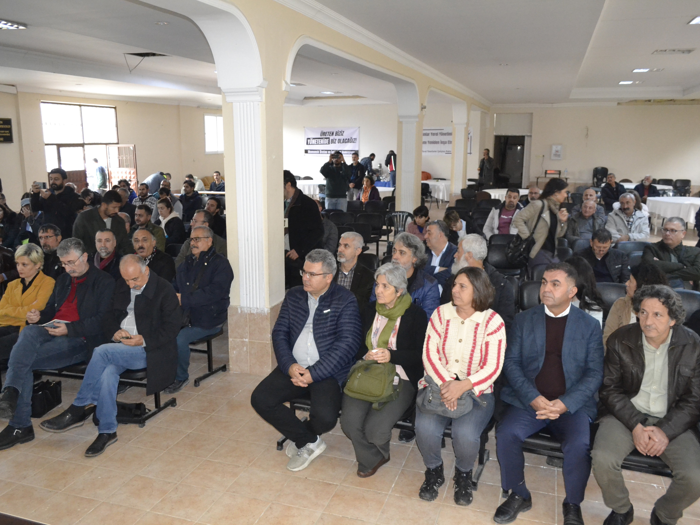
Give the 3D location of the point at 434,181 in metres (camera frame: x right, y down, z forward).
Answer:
(2.40, -2.30, 16.15)

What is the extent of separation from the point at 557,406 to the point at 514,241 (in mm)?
2877

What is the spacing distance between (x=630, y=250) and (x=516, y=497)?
326cm

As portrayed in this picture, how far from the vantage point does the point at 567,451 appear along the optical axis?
2713 millimetres

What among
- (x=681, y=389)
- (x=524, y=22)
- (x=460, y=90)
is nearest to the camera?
(x=681, y=389)

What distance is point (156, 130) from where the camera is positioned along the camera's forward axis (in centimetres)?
1613

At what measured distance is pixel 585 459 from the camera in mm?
2705

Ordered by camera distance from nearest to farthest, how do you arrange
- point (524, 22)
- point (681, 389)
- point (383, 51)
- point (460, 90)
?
point (681, 389) → point (524, 22) → point (383, 51) → point (460, 90)

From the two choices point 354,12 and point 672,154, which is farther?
point 672,154

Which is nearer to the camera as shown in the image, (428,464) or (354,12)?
(428,464)

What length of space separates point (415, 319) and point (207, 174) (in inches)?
635

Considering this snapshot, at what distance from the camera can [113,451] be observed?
3.37 m

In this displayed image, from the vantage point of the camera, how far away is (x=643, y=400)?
282 centimetres

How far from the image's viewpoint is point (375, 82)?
446 inches

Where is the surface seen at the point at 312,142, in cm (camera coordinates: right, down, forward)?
(-126, -404, 1910)

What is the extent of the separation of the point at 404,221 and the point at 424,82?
239cm

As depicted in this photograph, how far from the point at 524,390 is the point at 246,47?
9.62 ft

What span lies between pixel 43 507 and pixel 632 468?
2892mm

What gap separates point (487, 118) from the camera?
56.4 ft

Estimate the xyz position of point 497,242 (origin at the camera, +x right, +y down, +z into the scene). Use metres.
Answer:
(1.52, -0.21, 5.90)

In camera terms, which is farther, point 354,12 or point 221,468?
point 354,12

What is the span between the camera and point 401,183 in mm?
9253

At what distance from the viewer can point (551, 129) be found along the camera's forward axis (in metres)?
17.4
